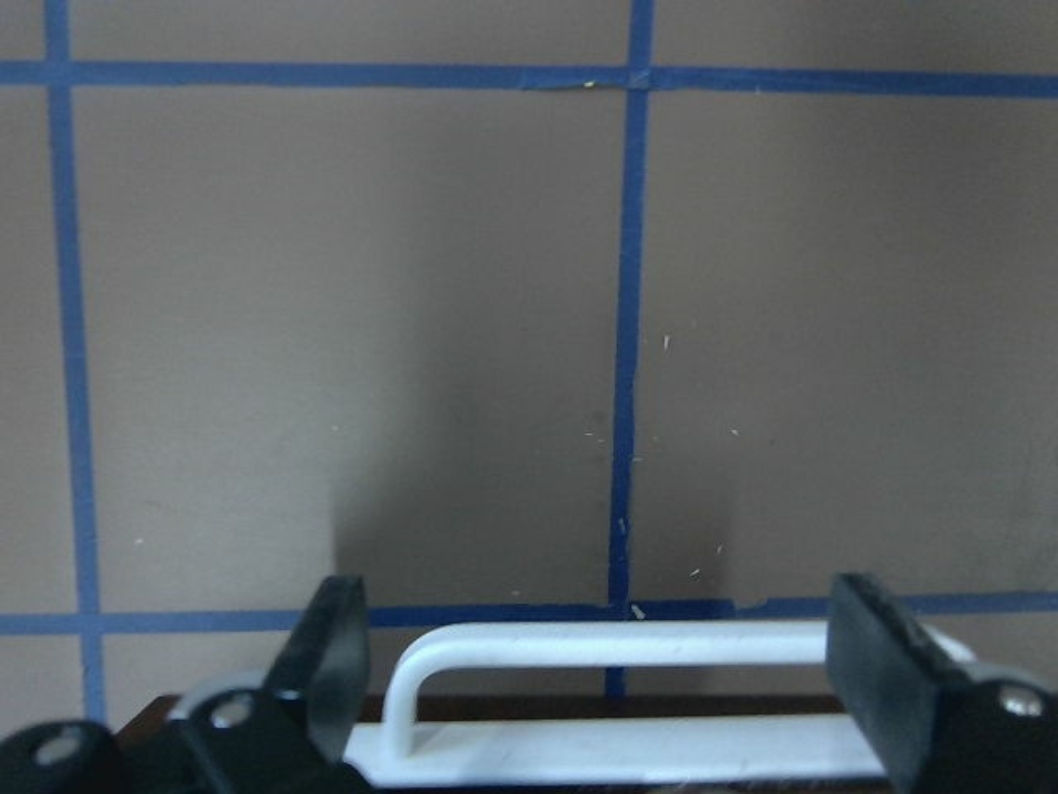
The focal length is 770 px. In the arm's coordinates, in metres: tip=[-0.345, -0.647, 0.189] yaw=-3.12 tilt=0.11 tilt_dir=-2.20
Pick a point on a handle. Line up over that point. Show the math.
Handle: at (662, 642)
Where the gripper would land: (550, 430)
Error right in the image ≈ 0.022 m
Error up in the image ≈ -0.033 m
Image right, in the arm's axes = (cos(yaw), sin(yaw)) = (cos(-3.12), sin(-3.12)) = (-1.000, -0.022)
Image up, in the arm's axes = (-sin(yaw), cos(yaw)) = (0.022, -1.000)
Move = error right × image right + error up × image up = 0.022 × (-1.000, -0.022) + (-0.033) × (0.022, -1.000) = (-0.023, 0.033) m
Goal = tip + move = (-0.345, -0.647) + (-0.023, 0.033) = (-0.368, -0.614) m
Distance to move = √((-0.023)² + 0.033²) = 0.040 m
Lined up already (within 0.02 m)? 0.040 ≥ 0.02, so no
